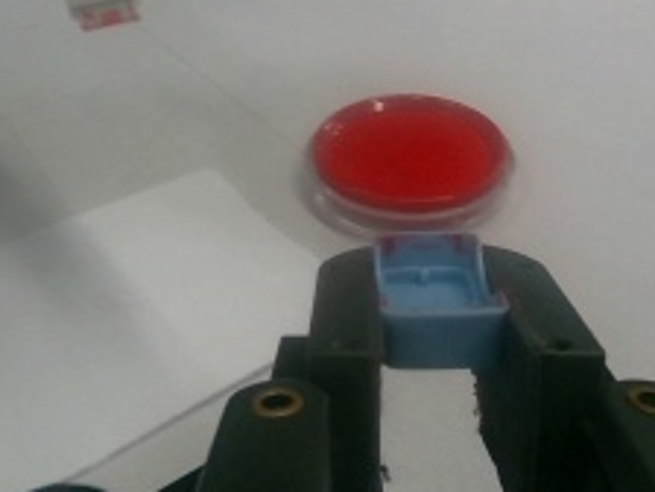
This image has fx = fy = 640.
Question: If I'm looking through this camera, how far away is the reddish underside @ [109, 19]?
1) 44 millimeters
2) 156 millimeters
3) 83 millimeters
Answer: 2

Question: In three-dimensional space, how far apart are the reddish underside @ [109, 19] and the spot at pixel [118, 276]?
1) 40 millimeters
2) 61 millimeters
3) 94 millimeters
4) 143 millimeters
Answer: 3

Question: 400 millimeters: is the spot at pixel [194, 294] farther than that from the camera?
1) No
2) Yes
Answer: 1

